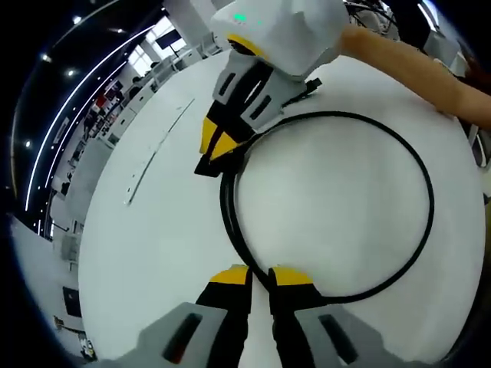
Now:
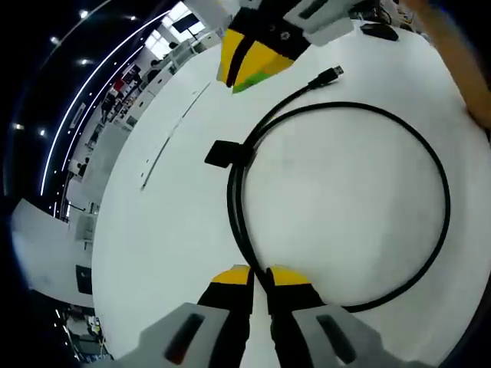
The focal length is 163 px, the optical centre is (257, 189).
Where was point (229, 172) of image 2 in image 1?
[220, 180]
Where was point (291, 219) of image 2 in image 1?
[285, 219]
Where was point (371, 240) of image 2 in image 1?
[363, 229]
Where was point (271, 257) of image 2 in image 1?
[269, 257]
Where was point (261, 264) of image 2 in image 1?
[259, 264]
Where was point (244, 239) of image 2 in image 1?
[239, 241]
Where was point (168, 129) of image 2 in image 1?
[153, 144]
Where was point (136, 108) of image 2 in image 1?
[118, 126]
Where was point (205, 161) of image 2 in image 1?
[195, 172]
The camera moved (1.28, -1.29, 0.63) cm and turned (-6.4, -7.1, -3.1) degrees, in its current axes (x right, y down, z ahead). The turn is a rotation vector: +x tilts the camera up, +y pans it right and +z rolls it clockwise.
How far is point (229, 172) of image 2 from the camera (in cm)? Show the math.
In image 1: (220, 180)
Lens distortion: small
With the camera's turn undone = (220, 180) rotated by (6.4, 7.1, 3.1) degrees = (241, 160)
Shift in x = 241 − 229 = 12 px
Pixels from centre = 241 − 257 = -16 px
Depth = (focal length × move right − pixels from centre × move ahead) ÷ shift = (163 × 1.28 − (-16) × 0.63) ÷ 12 = (208.64 − (-10.08)) ÷ 12 = 218.72 ÷ 12 = 18.2 cm
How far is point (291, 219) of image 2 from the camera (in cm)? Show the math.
In image 1: (285, 219)
Lens distortion: small
With the camera's turn undone = (285, 219) rotated by (6.4, 7.1, 3.1) degrees = (305, 203)
Shift in y = 203 − 219 = -16 px
Pixels from centre = 203 − 189 = 14 px
Depth = (focal length × move down − pixels from centre × move ahead) ÷ shift = (163 × (-1.29) − 14 × 0.63) ÷ (-16) = (-210.27 − 8.82) ÷ (-16) = -219.09 ÷ (-16) = 13.7 cm
